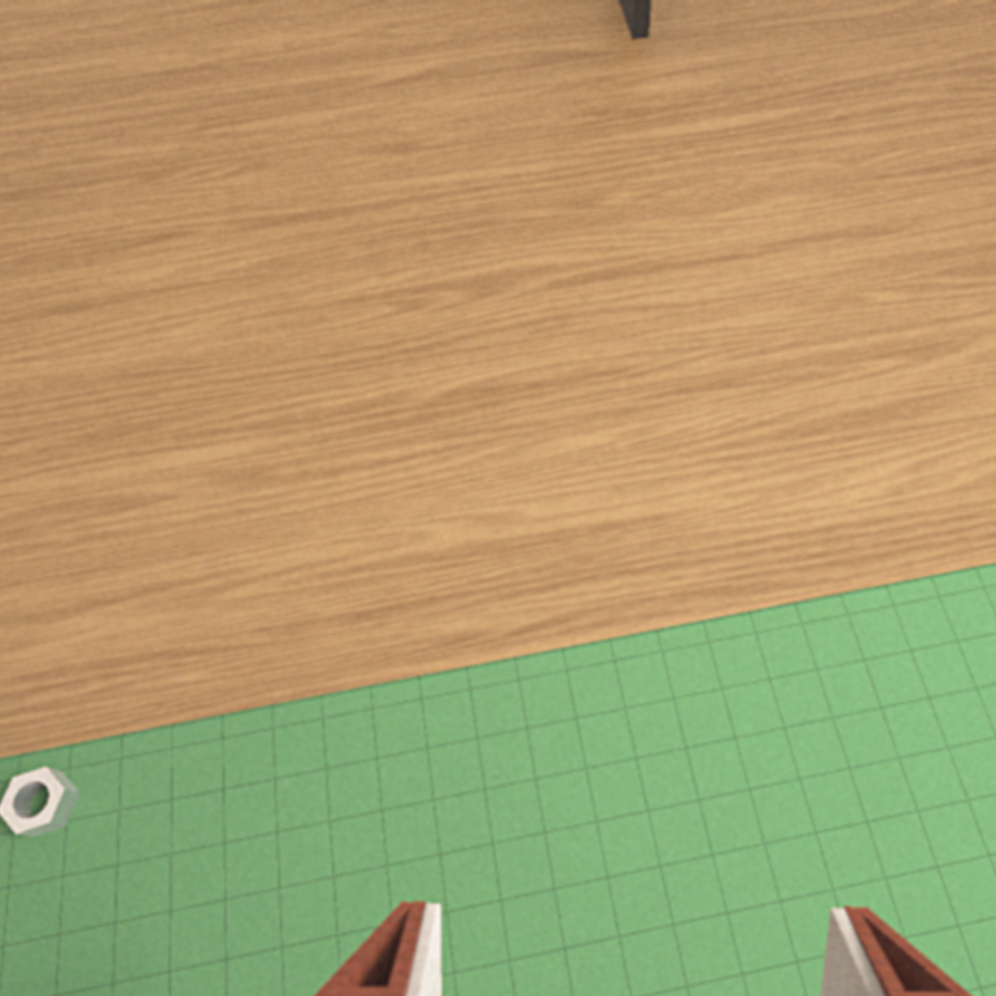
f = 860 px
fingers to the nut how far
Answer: Looks like 0.285 m.
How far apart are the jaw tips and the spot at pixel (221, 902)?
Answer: The spot at pixel (221, 902) is 0.240 m away.
